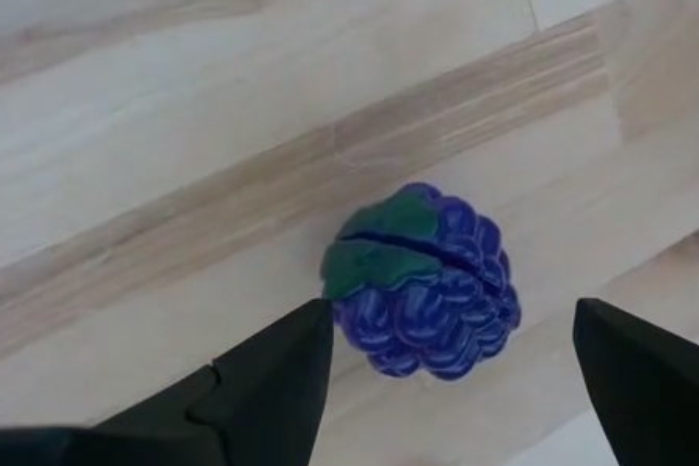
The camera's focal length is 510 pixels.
How far do I need to slide sideways to line up with the green leaf cap? (in cm)

2.0 left

remaining TCP advance to the green leaf cap? (in cm)

1.7

